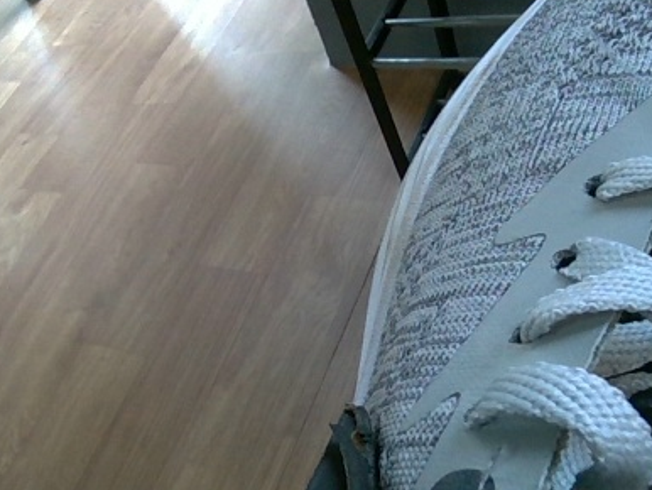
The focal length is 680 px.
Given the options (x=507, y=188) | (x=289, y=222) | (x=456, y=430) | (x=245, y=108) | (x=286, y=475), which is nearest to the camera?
(x=456, y=430)

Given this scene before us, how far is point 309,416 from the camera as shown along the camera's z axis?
0.70m

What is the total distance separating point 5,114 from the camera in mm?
1395

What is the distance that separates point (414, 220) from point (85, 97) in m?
1.31

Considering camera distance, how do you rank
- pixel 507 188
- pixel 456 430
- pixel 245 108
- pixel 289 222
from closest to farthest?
pixel 456 430 < pixel 507 188 < pixel 289 222 < pixel 245 108

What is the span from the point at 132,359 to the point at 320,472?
0.81 m

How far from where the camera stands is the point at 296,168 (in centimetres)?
96.1

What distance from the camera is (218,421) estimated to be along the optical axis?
0.73 m

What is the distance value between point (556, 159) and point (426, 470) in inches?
2.20

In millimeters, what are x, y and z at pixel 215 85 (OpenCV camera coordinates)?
(-192, -276, 1183)

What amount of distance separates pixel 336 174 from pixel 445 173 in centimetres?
79.7

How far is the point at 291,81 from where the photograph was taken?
1.11m

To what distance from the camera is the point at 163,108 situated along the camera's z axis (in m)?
1.19

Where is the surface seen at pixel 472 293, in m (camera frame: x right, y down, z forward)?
(0.021, 0.007, 0.098)

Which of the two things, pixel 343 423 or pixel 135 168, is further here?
pixel 135 168

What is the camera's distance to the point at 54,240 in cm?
105.8

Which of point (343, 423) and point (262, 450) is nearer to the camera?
point (343, 423)

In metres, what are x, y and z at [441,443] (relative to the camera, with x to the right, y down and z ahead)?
(0.014, 0.024, 0.080)

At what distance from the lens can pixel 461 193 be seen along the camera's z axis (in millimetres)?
119

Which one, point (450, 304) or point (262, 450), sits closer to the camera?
point (450, 304)

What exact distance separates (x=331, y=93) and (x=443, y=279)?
97.3cm

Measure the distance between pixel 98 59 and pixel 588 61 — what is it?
1424 millimetres

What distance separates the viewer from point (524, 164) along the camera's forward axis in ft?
0.37
